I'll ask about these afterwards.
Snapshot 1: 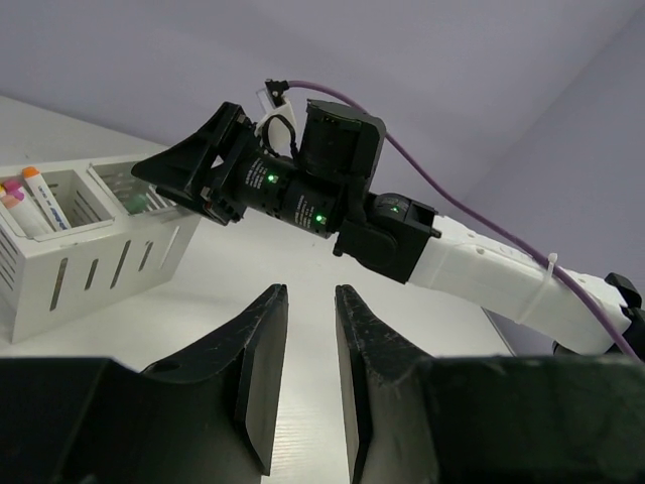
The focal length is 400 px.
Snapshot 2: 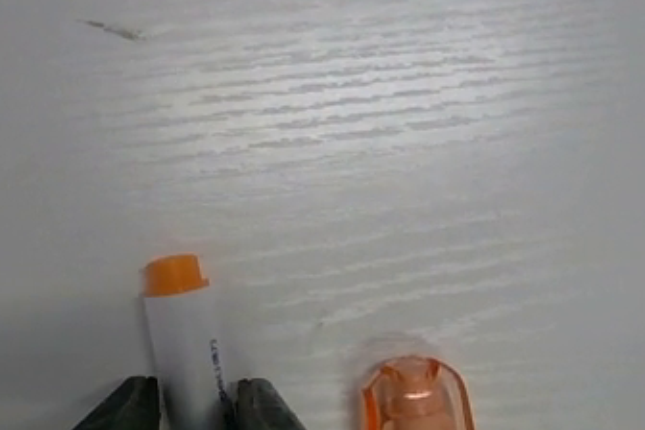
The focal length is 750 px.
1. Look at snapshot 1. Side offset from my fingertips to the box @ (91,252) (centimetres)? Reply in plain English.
Should be 20.9 centimetres to the left.
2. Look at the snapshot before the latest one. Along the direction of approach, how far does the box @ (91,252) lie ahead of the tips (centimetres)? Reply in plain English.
14.2 centimetres in the pointing direction.
